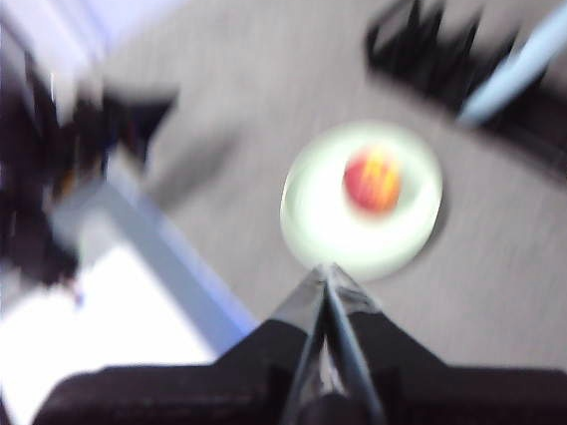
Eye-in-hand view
A gripper closing on the apple at (374,179) needs an opening of about 3 inches.
